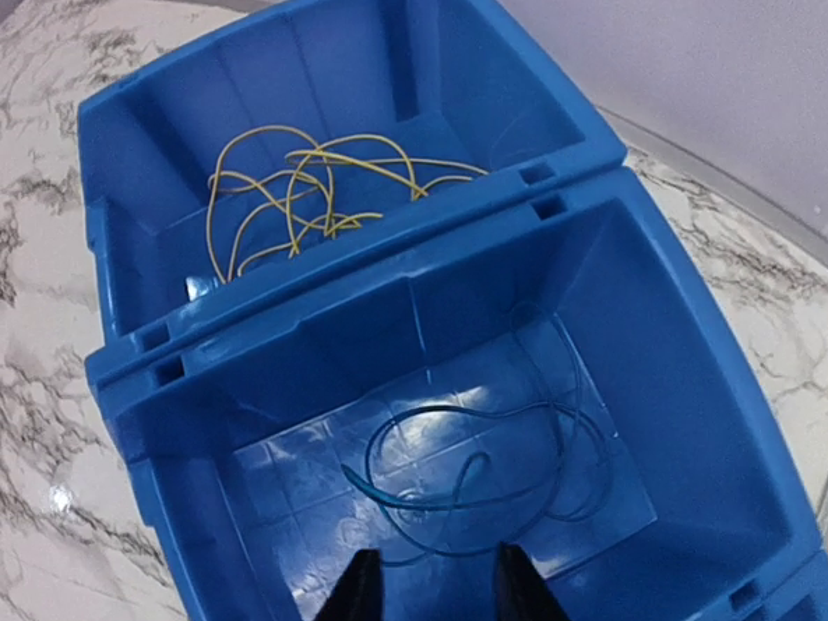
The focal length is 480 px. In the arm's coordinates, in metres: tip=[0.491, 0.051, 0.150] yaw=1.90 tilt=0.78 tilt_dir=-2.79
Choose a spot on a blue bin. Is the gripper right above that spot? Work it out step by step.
Blue bin: pixel (240, 427)
Where the gripper would land: (442, 519)
Gap right in the image: about -0.092 m
Gap up in the image: about 0.041 m
Image right, in the arm's axes = (cos(yaw), sin(yaw)) = (cos(1.90), sin(1.90)) = (-0.323, 0.946)
Image up, in the arm's axes = (-sin(yaw), cos(yaw)) = (-0.946, -0.323)
Move = gap right * image right + gap up * image up = -0.092 * (-0.323, 0.946) + 0.041 * (-0.946, -0.323) = (-0.009, -0.100) m
New position = tip + move = (0.491, 0.051) + (-0.009, -0.100) = (0.482, -0.049) m
Distance to move = sqrt((-0.009)^2 + (-0.100)^2) = 0.100 m
Lined up (within 0.02 m)? 0.100 >= 0.02, so no
